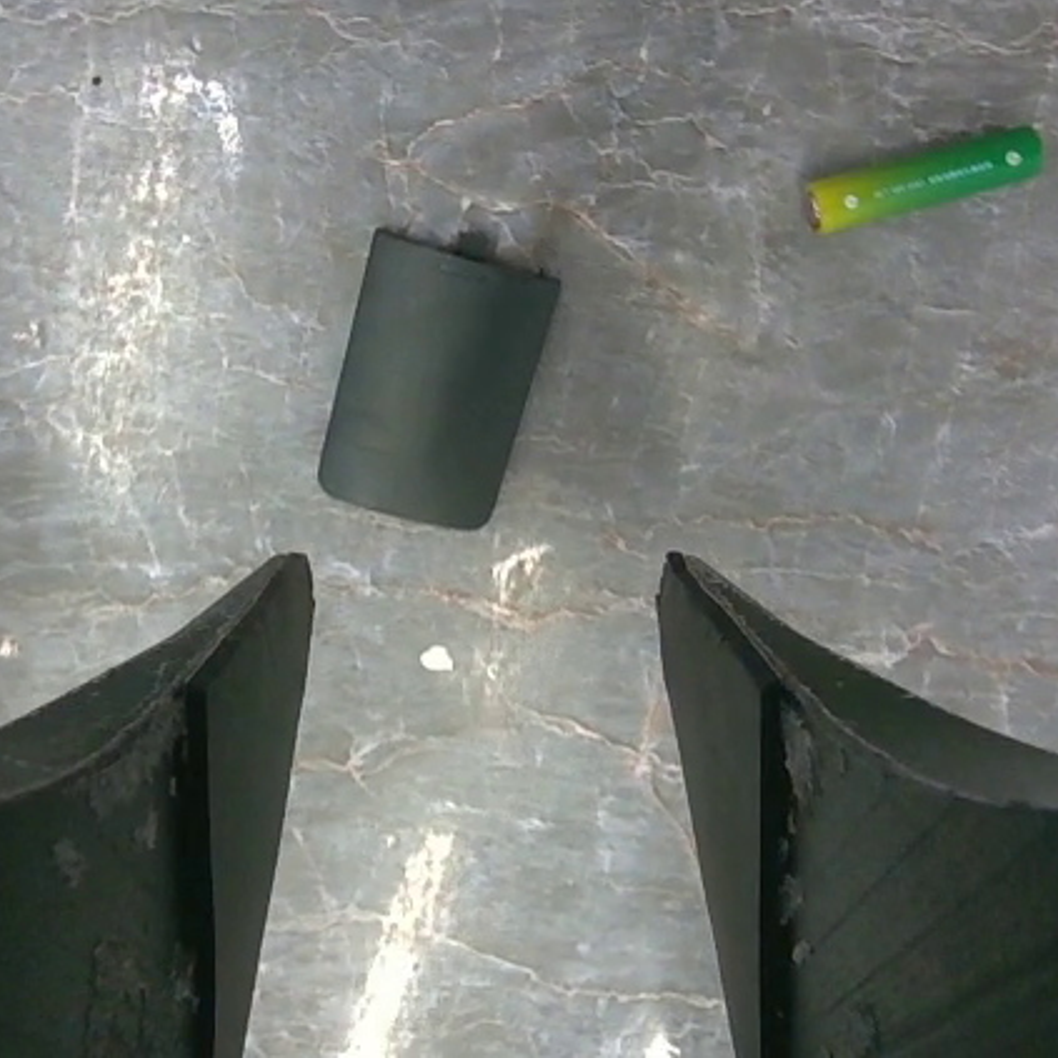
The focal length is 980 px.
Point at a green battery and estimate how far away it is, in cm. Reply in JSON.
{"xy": [996, 158], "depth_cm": 18.1}
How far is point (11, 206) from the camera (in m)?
0.191
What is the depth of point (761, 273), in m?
0.197
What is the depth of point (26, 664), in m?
0.224
